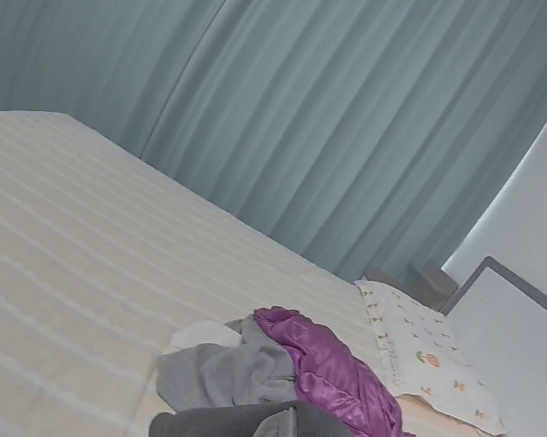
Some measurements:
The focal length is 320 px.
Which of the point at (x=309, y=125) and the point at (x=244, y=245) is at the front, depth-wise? The point at (x=244, y=245).
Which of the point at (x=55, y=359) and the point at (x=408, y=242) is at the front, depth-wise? The point at (x=55, y=359).
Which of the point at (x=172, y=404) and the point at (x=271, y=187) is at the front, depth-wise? The point at (x=172, y=404).
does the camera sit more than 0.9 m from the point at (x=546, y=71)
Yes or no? Yes.
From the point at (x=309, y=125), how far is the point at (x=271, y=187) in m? 0.36 m.
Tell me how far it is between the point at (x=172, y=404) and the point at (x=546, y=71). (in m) 2.15 m.
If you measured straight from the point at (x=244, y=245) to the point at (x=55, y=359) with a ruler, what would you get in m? 0.78 m.
